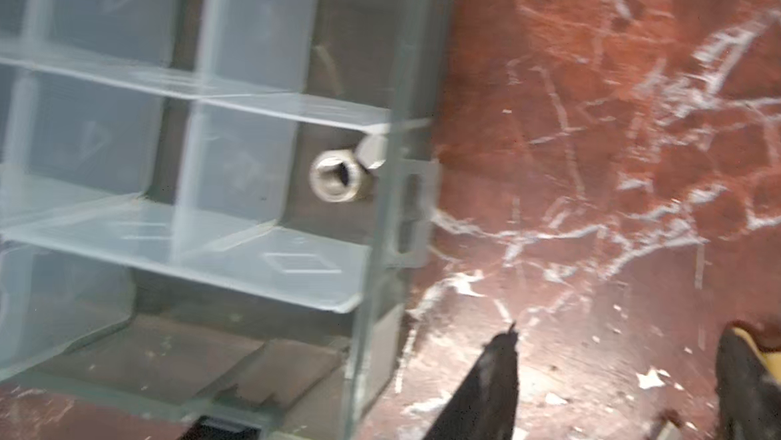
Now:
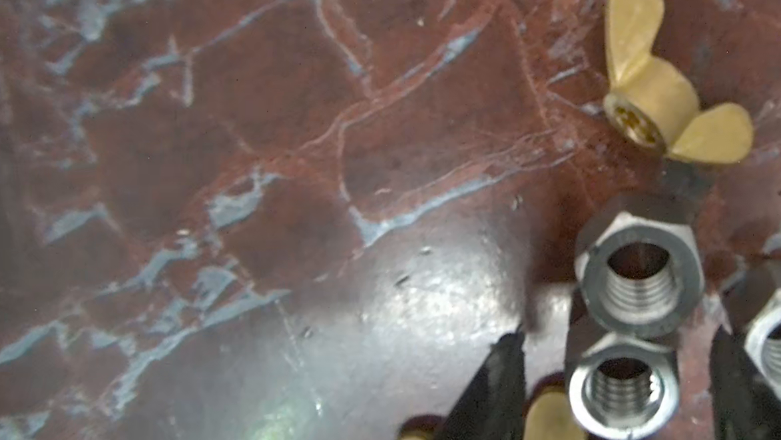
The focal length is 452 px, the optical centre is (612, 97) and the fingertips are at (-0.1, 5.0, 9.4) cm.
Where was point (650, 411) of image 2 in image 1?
out of view
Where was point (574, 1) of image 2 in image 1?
out of view
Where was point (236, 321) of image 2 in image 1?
[680, 247]
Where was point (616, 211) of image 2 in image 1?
out of view
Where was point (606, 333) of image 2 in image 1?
out of view
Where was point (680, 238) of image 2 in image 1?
out of view
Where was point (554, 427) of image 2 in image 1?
out of view
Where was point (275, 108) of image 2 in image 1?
[735, 160]
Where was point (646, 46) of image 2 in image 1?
out of view
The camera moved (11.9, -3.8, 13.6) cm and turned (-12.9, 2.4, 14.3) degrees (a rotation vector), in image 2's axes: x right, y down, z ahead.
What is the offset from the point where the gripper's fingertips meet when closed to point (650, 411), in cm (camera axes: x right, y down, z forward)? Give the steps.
Same point in image 1: out of view, so can't triangulate
Estimated depth ≈ 9.6 cm
Right of the camera ≈ 0.8 cm
Down from the camera ≈ 6.2 cm
Offset = (right, down, depth) - fingertips = (0.8, 6.2, 9.6) - (-0.1, 5.0, 9.4) = (0.9, 1.2, 0.2) cm
Between the fingers? maybe
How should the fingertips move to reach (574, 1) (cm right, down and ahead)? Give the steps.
Same point in image 1: out of view, so can't triangulate
Estimated depth ≈ 8.7 cm
Right of the camera ≈ -0.7 cm
Down from the camera ≈ -1.7 cm
Offset = (right, down, depth) - fingertips = (-0.7, -1.7, 8.7) - (-0.1, 5.0, 9.4) = (-0.6, -6.7, -0.7) cm
Between the fingers? no
